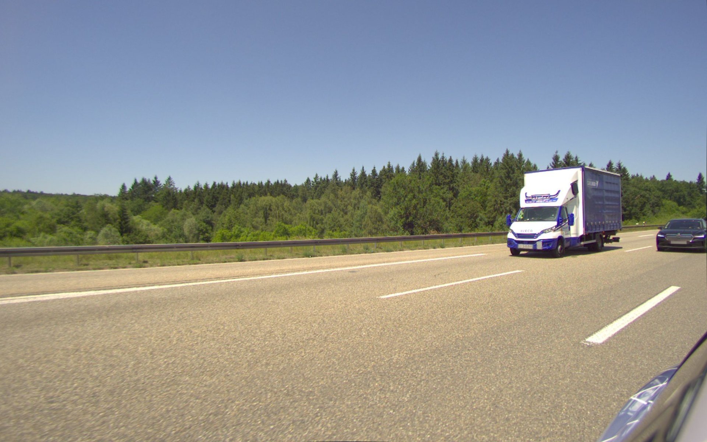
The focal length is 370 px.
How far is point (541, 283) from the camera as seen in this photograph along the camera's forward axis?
8.42 meters

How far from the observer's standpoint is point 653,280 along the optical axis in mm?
8935

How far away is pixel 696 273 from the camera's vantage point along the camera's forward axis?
32.7 feet

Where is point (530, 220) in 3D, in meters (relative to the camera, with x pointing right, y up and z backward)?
(7.86, -0.14, -15.82)

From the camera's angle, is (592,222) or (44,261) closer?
(44,261)

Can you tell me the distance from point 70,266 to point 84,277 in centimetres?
431

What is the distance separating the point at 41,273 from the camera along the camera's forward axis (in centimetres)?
1193

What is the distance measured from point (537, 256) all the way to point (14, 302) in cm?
1619

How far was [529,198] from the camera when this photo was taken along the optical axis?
16751 mm

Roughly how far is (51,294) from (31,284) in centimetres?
235

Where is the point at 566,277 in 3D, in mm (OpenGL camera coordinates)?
(5551, -1497, -9330)

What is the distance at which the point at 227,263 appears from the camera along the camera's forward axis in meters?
14.1

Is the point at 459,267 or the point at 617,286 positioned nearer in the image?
the point at 617,286

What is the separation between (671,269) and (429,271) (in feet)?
23.8

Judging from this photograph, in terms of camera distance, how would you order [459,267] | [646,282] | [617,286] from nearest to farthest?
1. [617,286]
2. [646,282]
3. [459,267]

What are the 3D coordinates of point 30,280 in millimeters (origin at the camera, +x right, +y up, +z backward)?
(-8318, -1593, -9536)

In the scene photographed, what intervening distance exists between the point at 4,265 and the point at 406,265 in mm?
14127

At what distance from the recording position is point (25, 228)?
73.4 meters

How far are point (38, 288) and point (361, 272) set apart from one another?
24.7 feet

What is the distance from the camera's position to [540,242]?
1488 centimetres

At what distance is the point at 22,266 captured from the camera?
42.5 feet

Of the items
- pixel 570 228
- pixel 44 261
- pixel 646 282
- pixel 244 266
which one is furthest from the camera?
pixel 570 228
